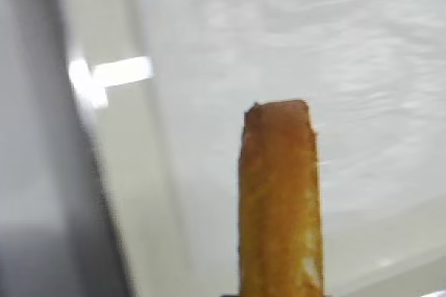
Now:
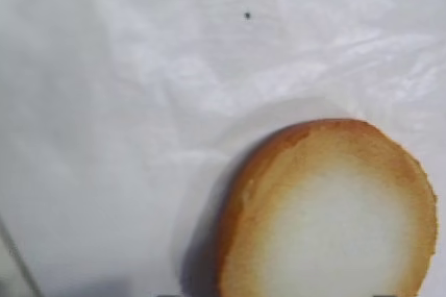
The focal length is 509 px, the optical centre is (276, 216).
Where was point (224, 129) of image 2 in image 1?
[274, 27]
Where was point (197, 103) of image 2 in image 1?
[257, 8]
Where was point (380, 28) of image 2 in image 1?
out of view
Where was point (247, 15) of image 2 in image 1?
out of view
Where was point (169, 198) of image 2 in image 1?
[238, 71]
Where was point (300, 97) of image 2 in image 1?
[324, 11]
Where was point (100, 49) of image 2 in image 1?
out of view
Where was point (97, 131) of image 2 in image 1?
[195, 18]
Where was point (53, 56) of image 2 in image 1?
out of view
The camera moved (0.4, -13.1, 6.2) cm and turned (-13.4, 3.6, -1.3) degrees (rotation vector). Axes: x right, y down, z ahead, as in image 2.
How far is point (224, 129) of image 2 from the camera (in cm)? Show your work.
Match in image 1: (274, 27)
Lens distortion: small
Without the rotation = (274, 27) rotated by (13.4, -3.6, 1.3) degrees = (246, -125)
Parallax in y = -125 - 129 = -254 px
Pixels from centre = -125 - 216 = -341 px
Depth = (focal length * move down - pixels from centre * move ahead) / parallax = (509 * (-13.1) - (-341) * 6.2) / (-254) = (-6667.9 - (-2114.2)) / (-254) = -4553.7 / (-254) = 17.9 cm
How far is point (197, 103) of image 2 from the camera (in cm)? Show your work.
Match in image 1: (257, 8)
Lens distortion: small
Without the rotation = (257, 8) rotated by (13.4, -3.6, 1.3) degrees = (227, -151)
Parallax in y = -151 - 103 = -254 px
Pixels from centre = -151 - 216 = -367 px
Depth = (focal length * move down - pixels from centre * move ahead) / parallax = (509 * (-13.1) - (-367) * 6.2) / (-254) = (-6667.9 - (-2275.4)) / (-254) = -4392.5 / (-254) = 17.3 cm
